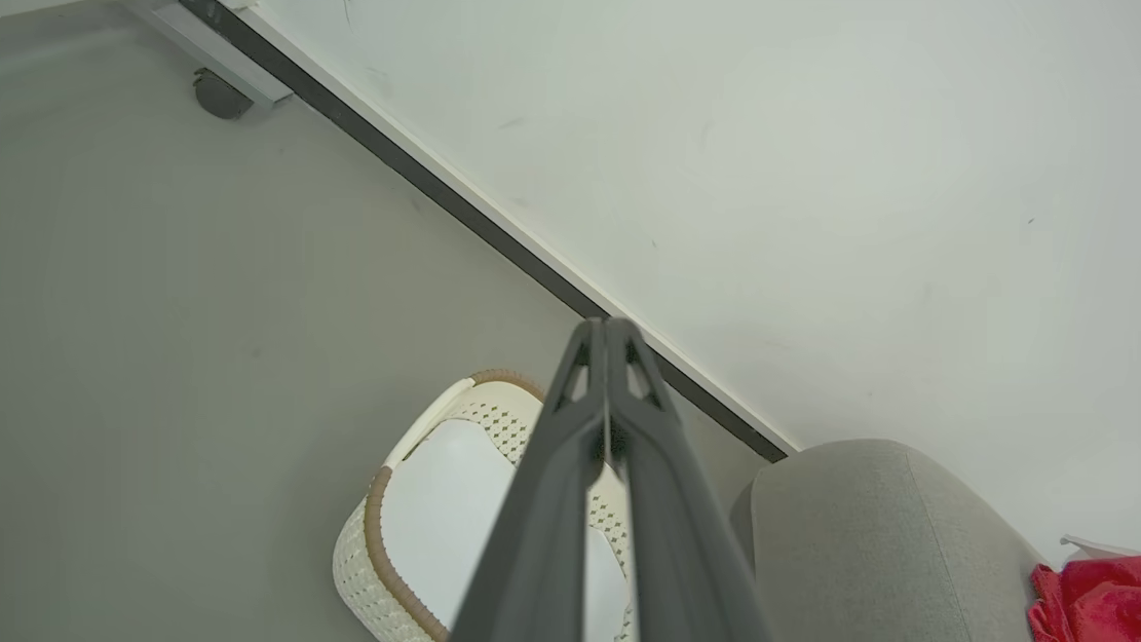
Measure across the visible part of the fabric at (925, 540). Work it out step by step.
True span ≈ 32.5 cm
Opposite edges: (753, 540), (1024, 540)
Apparent span = 1024 − 753 = 271 px
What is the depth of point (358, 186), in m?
0.718
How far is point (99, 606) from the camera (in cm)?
33.0
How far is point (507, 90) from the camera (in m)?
0.688
